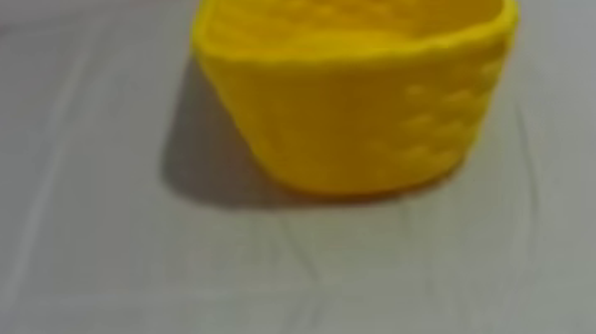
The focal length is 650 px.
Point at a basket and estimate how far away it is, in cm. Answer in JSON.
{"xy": [359, 58], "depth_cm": 31.0}
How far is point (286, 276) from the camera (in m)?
0.374
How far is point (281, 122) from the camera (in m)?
0.351
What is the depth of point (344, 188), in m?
0.398
